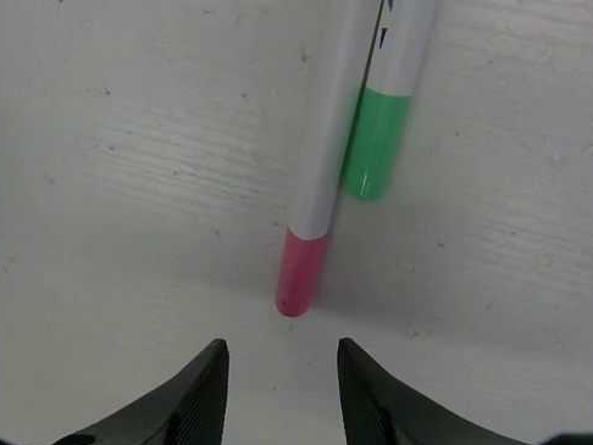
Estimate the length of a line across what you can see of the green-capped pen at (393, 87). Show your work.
True size ~ 1.2 cm
Edges: (366, 81), (411, 92)
Size in the image = sqrt((411 - 366)**2 + (92 - 81)**2) = 46 px
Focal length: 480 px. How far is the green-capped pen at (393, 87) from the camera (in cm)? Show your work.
Depth = focal length * true size / size in the image = 480 * 1.2 / 46 = 12.5 cm
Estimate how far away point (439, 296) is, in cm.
16.0
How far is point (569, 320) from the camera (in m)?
0.155
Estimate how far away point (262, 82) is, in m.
0.139
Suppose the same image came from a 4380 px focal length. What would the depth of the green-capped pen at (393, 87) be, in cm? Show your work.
Depth = focal length * true size / size in the image = 4380 * 1.2 / 46 = 114.3 cm
